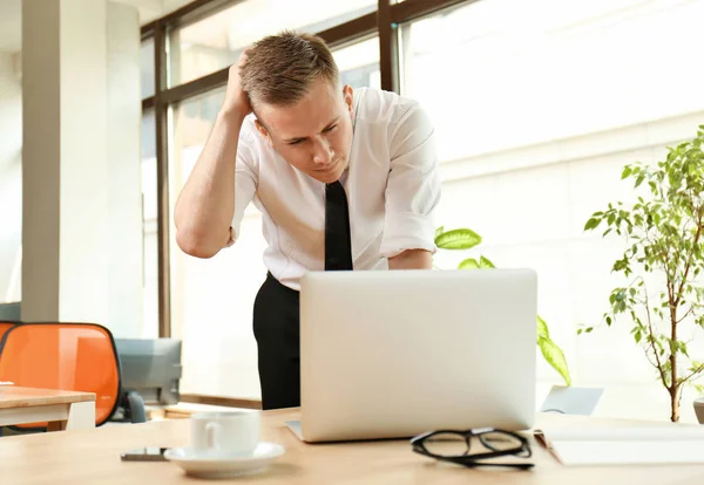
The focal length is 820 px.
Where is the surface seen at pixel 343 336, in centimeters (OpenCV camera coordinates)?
(-1, 12, 100)

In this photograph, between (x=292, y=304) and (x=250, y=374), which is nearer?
(x=292, y=304)

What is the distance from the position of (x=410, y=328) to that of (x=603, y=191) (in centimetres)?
254

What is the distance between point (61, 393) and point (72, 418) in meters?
0.12

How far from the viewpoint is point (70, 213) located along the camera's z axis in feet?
15.8

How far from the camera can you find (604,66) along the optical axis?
3.33 meters

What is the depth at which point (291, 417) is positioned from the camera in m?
1.27

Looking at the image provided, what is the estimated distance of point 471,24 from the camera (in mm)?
3795

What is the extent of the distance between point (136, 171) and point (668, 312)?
141 inches

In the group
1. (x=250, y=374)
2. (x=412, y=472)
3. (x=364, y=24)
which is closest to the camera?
(x=412, y=472)

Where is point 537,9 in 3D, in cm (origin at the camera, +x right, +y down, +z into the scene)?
(81, -102, 356)

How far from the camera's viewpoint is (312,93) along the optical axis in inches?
56.8

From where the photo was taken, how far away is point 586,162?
11.2 feet

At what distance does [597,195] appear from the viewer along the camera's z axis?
3.35 metres

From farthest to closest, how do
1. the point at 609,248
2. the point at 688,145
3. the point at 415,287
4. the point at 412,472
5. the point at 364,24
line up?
1. the point at 364,24
2. the point at 609,248
3. the point at 688,145
4. the point at 415,287
5. the point at 412,472

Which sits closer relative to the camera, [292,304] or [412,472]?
[412,472]

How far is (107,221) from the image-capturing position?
16.5 feet

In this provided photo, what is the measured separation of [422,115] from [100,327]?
201 cm

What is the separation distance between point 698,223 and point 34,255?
3.81 m

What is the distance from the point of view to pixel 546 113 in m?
3.53

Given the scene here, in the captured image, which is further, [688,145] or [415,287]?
[688,145]

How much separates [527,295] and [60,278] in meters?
4.20

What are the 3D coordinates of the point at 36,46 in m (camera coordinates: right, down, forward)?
(-1.93, -1.20, 4.99)
